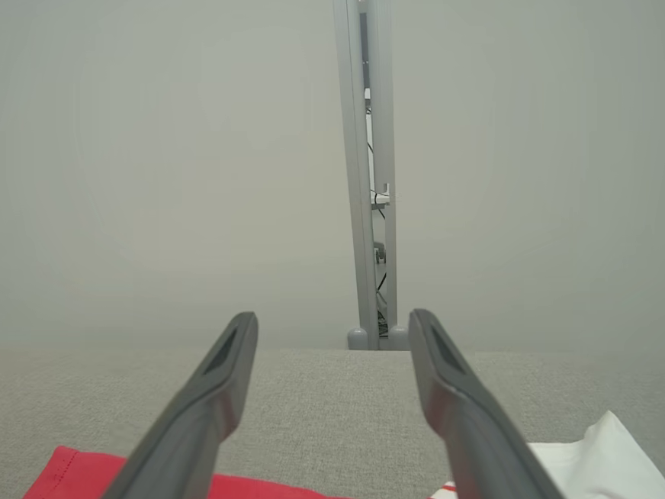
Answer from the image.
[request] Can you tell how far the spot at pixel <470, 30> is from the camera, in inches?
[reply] 21.0
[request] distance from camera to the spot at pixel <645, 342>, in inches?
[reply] 24.1
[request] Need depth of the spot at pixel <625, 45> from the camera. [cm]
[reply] 50.2
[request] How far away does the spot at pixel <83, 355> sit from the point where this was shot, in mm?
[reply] 456
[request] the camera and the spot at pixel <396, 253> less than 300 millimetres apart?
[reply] No.
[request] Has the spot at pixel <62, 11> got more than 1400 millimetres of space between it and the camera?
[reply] No.
